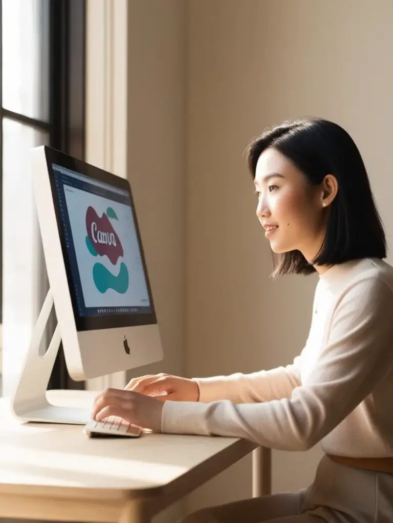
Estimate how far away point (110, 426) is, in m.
1.075
